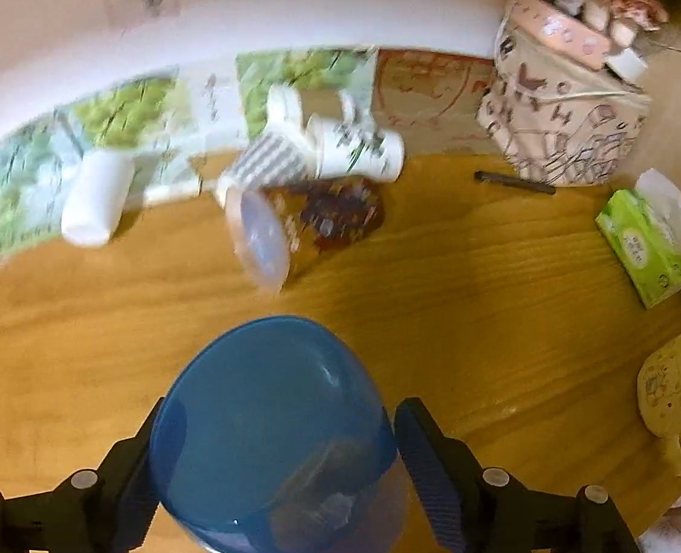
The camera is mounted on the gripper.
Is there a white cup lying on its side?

Yes, a white cup is lying on its side.

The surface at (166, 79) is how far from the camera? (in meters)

0.331

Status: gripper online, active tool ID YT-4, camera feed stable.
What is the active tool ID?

YT-4

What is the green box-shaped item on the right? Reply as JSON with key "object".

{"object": "tissue pack"}

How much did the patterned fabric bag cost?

Can't tell from the photo.

